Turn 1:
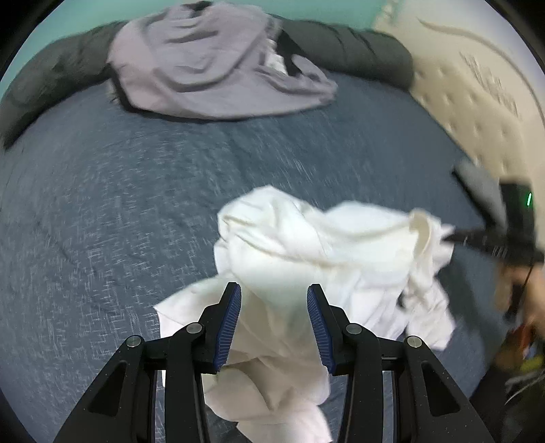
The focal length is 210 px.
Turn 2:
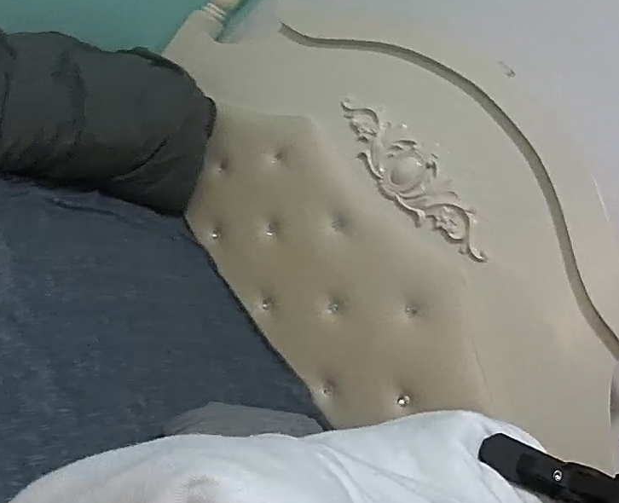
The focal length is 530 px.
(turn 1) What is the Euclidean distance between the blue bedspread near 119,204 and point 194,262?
122 millimetres
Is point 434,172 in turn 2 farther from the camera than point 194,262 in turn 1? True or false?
true
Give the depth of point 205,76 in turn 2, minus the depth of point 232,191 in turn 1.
814 millimetres
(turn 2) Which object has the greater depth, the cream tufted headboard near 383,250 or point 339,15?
point 339,15
